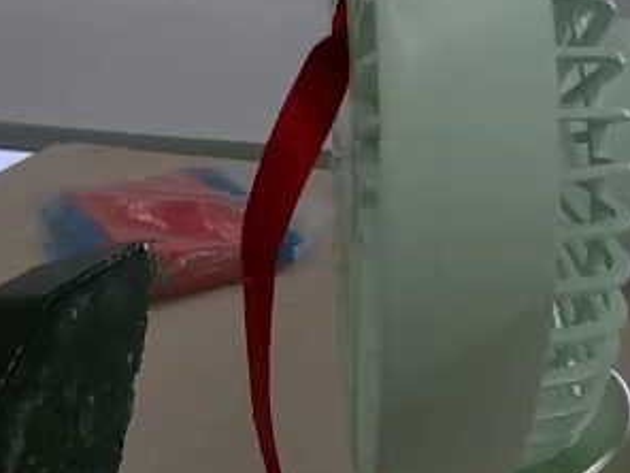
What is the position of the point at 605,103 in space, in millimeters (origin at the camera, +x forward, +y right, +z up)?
(147, 52, 24)

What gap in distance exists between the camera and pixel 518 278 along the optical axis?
4.24 inches

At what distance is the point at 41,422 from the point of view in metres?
0.07

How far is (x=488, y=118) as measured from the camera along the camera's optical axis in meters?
0.10

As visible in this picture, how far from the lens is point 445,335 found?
0.11 metres

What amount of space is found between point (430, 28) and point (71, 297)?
53mm

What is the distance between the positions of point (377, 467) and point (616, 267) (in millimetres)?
47

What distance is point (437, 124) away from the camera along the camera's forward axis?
0.10 metres

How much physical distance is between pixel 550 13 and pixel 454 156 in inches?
0.86

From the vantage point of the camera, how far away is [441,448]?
4.91 inches

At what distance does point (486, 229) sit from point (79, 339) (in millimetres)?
51

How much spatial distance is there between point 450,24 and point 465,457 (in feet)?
0.21

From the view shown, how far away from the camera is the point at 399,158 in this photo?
104 mm

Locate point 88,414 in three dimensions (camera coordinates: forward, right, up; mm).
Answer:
(82, -21, -17)

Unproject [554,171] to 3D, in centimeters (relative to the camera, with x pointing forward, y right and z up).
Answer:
(10.4, 3.0, 0.8)

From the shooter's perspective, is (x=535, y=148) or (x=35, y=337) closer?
(x=35, y=337)

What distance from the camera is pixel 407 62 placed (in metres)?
0.10

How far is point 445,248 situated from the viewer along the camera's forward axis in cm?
10.6
